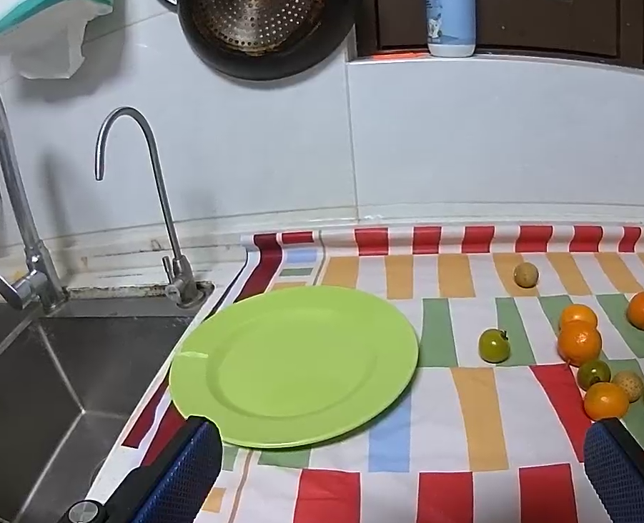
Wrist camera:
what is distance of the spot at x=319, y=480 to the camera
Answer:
about 27.2 centimeters
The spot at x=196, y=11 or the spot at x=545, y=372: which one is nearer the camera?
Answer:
the spot at x=545, y=372
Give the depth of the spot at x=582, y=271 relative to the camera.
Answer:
about 46.6 centimeters
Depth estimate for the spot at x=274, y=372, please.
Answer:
about 37.8 centimeters
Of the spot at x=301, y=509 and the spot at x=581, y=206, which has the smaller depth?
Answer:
the spot at x=301, y=509
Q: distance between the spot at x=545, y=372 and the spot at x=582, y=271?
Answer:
about 20.6 centimeters
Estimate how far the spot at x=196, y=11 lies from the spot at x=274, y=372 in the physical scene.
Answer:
about 41.5 centimeters
